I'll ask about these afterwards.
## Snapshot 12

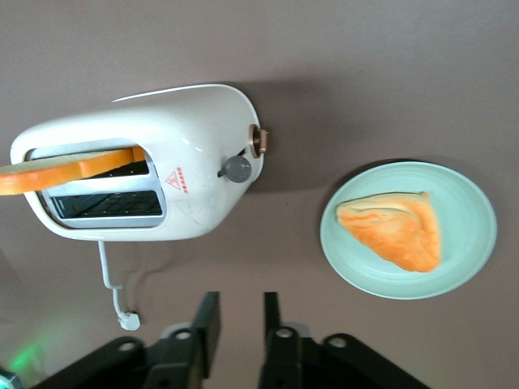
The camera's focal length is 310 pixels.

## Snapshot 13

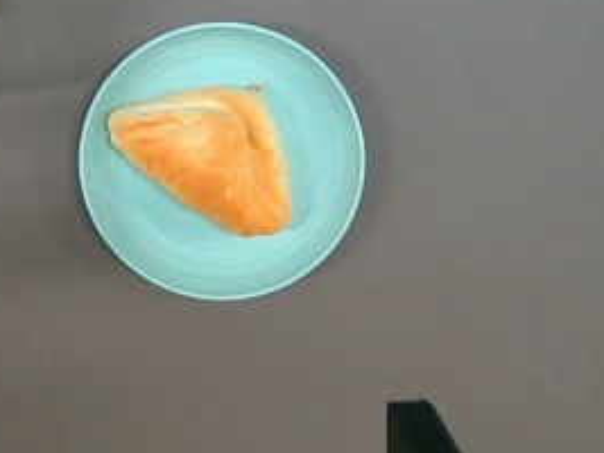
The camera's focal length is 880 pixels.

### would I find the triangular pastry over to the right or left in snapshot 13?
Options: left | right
left

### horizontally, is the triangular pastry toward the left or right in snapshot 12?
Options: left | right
right

